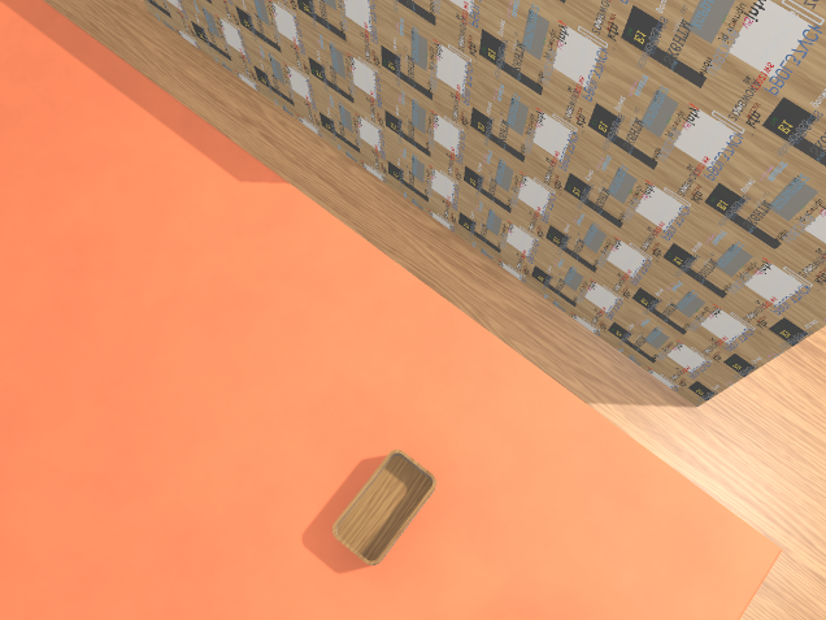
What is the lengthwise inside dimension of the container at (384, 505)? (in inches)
2.8 in
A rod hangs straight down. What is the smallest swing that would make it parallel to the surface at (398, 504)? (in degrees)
90 deg
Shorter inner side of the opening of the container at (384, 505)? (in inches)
1.4 in
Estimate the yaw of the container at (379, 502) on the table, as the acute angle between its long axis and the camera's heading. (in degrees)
38 deg
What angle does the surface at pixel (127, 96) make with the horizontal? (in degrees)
0 deg
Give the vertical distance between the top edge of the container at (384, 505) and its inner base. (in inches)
0.6 in
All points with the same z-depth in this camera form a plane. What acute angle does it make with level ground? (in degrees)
19 deg
